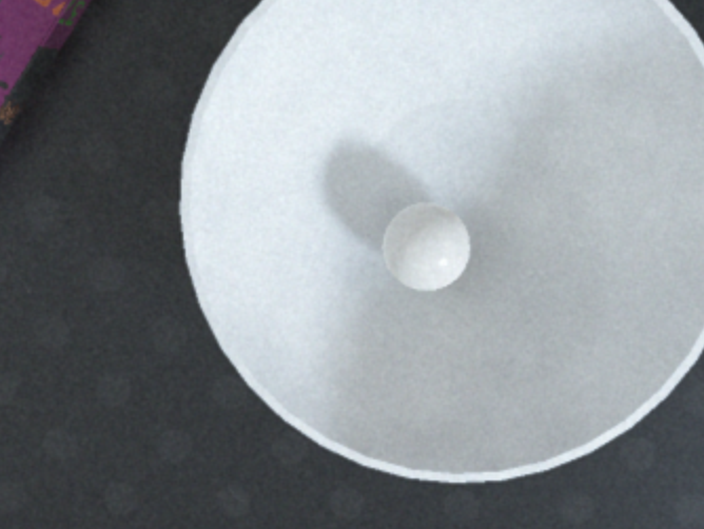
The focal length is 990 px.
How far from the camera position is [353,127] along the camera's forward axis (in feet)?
1.183

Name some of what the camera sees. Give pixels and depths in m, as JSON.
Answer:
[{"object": "ball", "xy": [426, 247], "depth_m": 0.336}, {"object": "bowl", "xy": [492, 131], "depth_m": 0.358}]

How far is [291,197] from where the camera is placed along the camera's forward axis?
1.171ft

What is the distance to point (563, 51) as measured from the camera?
1.107ft

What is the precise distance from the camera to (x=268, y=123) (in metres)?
0.341

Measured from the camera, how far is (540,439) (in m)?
0.329
